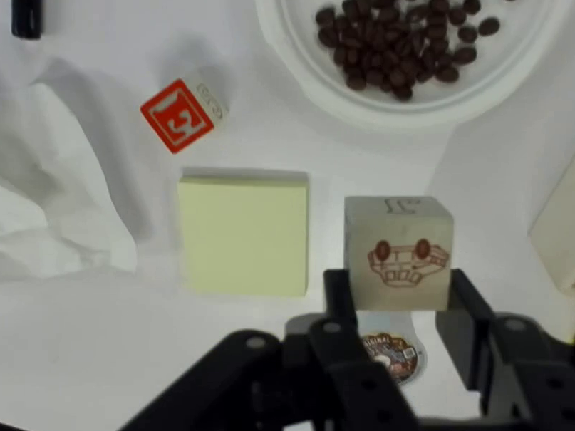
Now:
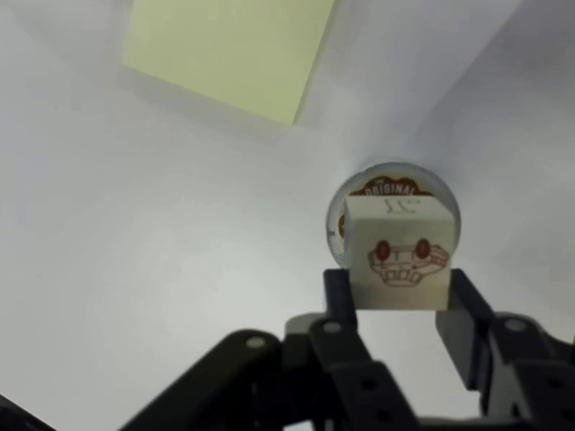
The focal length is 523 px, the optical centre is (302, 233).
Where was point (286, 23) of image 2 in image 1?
[281, 244]
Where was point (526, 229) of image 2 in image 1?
hidden
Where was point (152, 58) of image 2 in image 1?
[206, 282]
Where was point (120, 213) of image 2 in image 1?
hidden
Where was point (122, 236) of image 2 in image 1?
hidden
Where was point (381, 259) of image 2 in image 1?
moved
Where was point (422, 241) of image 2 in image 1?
moved
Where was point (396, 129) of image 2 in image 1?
hidden
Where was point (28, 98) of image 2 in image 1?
[139, 315]
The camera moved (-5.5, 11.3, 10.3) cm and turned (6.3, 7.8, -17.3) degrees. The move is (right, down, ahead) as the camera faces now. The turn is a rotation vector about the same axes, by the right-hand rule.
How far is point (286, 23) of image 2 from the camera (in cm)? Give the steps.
Match in image 1: (281, 244)
Lens distortion: small
With the camera's turn undone = (281, 244) rotated by (-6.3, -7.8, 17.3) degrees = (198, 284)
Parallax in y = 284 - 23 = 261 px
Pixels from centre = 284 - 233 = 51 px
Depth = (focal length * move down - pixels from centre * move ahead) / parallax = (523 * 11.3 - 51 * 10.3) / 261 = (5909.9 - 525.3) / 261 = 5384.6 / 261 = 20.6 cm
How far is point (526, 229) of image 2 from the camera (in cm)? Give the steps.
Match in image 1: hidden, so can't triangulate
Depth by eye ~ 23.4 cm
